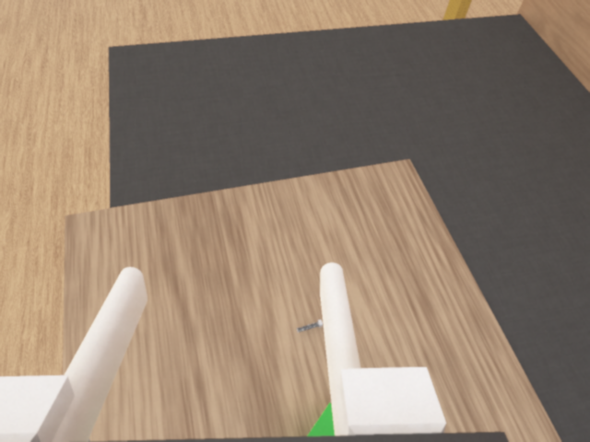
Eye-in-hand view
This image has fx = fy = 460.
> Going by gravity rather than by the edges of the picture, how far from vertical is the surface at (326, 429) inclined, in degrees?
90 deg
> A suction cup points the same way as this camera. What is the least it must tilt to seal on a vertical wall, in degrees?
55 deg
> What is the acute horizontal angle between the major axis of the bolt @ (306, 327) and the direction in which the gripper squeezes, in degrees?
17 deg
